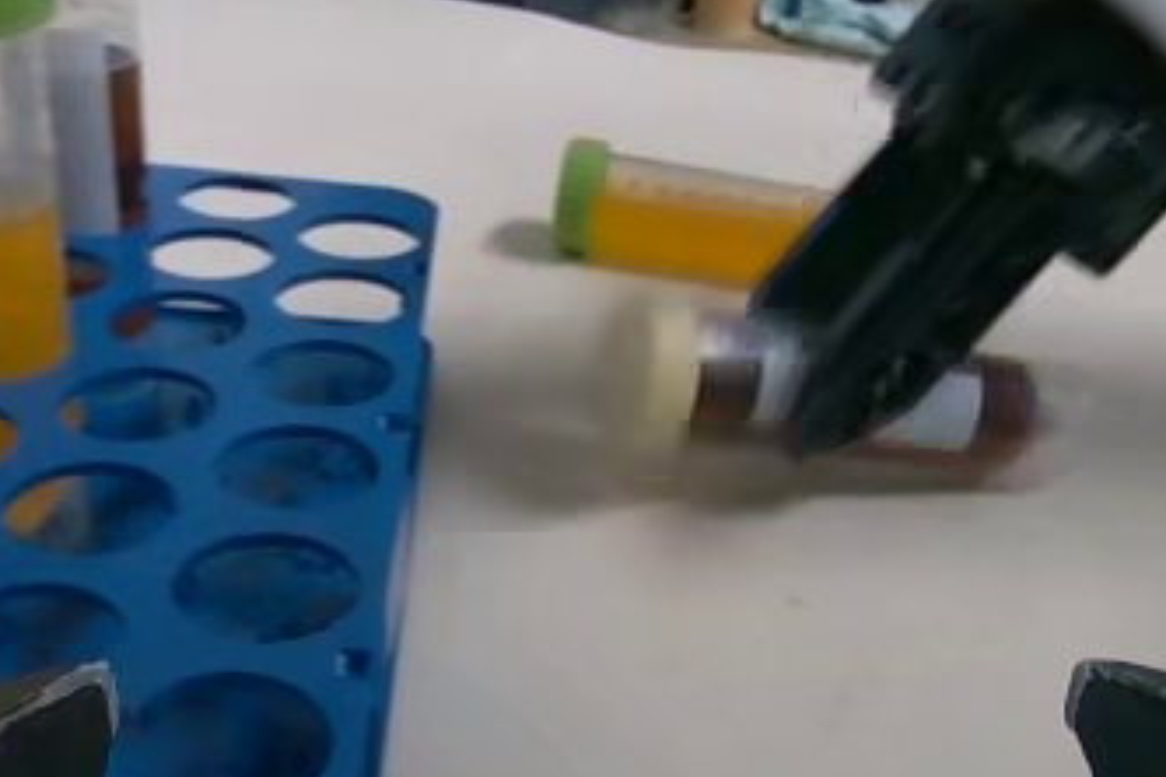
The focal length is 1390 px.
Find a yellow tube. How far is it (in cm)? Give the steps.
Pixel: (723, 211)
Edges: (673, 276), (696, 170)
Size in pixels = sqrt((696 - 673)^2 + (276 - 170)^2) = 108 px
Real size ≈ 3.3 cm
Depth = focal length * real size / size in pixels = 1390 * 3.3 / 108 = 42.5 cm
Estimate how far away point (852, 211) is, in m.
0.303
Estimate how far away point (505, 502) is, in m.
0.310
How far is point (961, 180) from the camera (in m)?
0.273
